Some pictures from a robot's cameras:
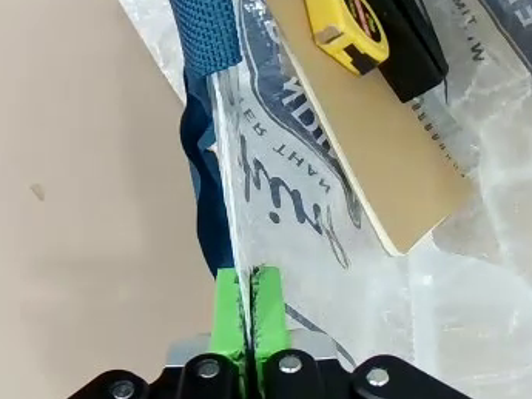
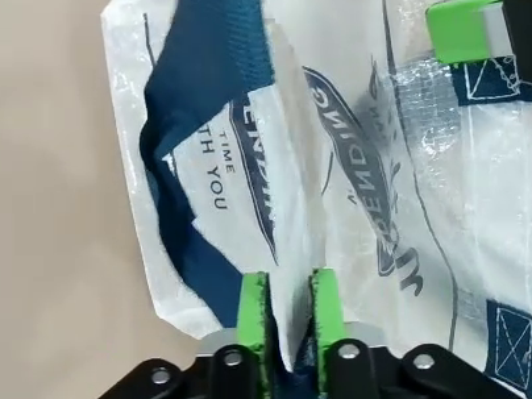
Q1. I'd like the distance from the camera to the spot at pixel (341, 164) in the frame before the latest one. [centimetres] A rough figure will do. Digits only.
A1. 24

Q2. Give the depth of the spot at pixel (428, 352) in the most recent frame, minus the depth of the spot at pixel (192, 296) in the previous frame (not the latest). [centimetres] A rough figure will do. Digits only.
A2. -26

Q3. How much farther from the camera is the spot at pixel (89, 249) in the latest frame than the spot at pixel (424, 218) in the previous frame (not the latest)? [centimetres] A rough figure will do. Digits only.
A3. 6

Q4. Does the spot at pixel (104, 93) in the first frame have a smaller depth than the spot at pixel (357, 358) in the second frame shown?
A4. No.

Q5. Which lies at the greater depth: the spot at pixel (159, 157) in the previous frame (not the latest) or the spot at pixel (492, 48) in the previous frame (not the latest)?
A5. spot at pixel (159, 157) in the previous frame (not the latest)

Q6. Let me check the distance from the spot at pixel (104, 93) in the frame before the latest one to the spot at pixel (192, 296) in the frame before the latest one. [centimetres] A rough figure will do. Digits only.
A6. 15

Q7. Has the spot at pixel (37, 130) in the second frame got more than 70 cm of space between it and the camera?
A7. No.

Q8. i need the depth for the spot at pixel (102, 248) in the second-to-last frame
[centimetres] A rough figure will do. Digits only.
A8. 36

